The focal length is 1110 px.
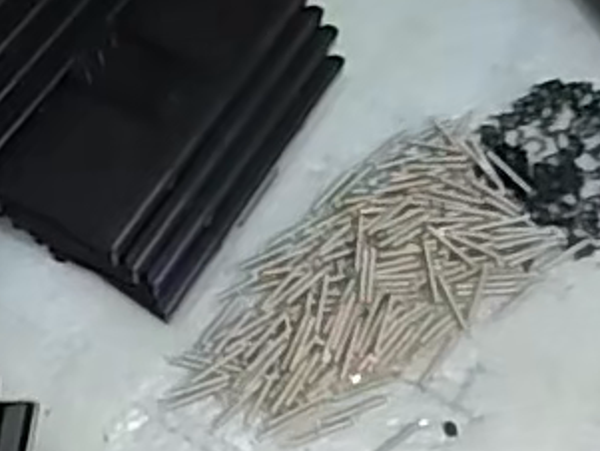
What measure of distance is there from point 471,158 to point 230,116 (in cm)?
13.0

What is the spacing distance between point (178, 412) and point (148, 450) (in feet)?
0.075

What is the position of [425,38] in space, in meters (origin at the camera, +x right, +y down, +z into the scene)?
(0.072, -0.107, 0.631)

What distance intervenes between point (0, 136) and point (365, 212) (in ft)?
0.605

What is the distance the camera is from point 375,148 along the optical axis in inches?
23.64

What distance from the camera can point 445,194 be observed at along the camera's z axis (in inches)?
22.46

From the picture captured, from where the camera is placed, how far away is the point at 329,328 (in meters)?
0.548

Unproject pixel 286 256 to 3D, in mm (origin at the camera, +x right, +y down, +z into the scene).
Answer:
(-7, 16, 573)

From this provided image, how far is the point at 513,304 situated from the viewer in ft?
1.821

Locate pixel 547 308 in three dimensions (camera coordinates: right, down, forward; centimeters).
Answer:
(12.5, 4.2, 55.4)

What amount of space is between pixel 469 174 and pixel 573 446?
0.484ft

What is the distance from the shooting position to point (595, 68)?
1.996ft

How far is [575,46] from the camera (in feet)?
2.026

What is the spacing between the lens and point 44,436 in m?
0.547

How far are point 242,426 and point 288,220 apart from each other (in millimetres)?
112

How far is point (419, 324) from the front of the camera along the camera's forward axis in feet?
1.807

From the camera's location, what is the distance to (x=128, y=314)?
1.875 ft

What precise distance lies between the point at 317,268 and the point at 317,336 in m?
0.037
